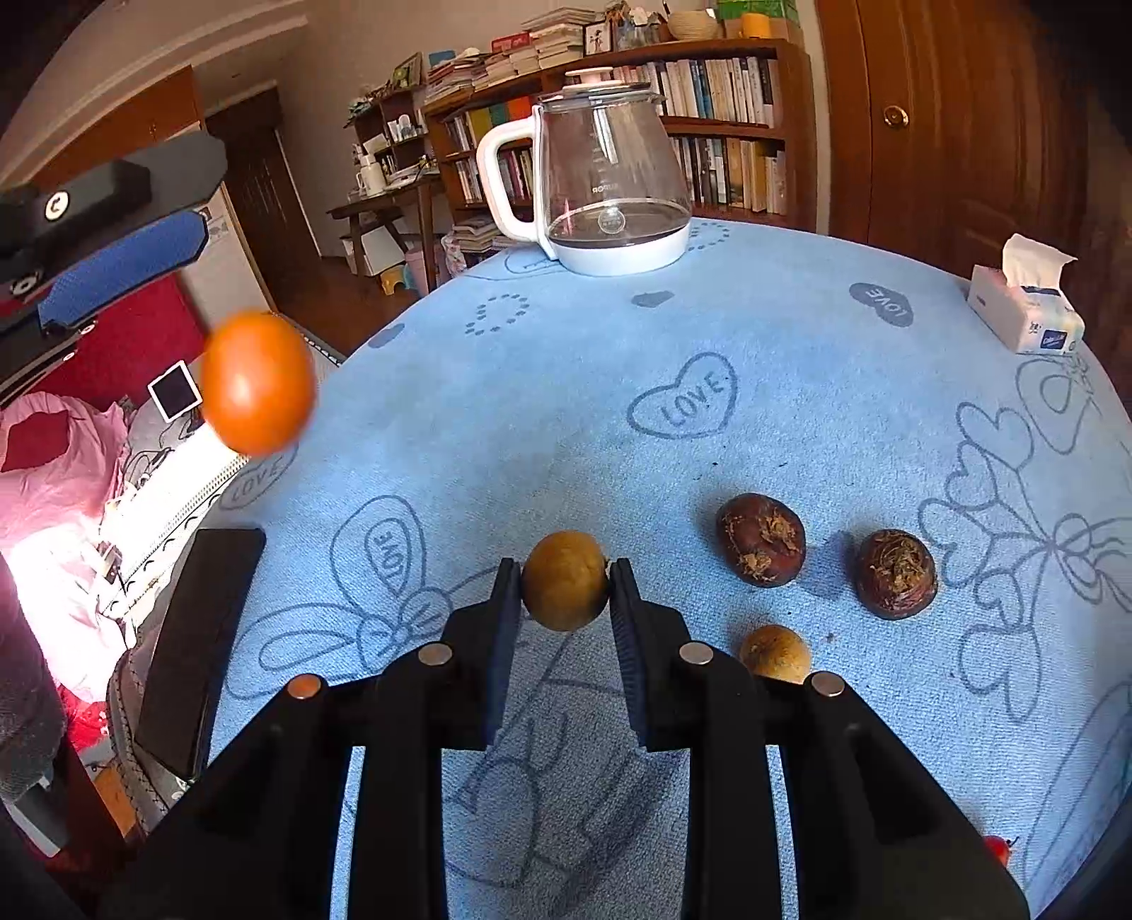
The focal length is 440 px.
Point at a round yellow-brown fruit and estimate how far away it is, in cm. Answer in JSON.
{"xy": [564, 573], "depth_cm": 11.2}
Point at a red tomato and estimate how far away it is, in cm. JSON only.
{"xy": [257, 369], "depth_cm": 8.5}
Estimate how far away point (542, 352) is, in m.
0.302
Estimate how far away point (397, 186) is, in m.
1.643
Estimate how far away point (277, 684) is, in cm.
16.0
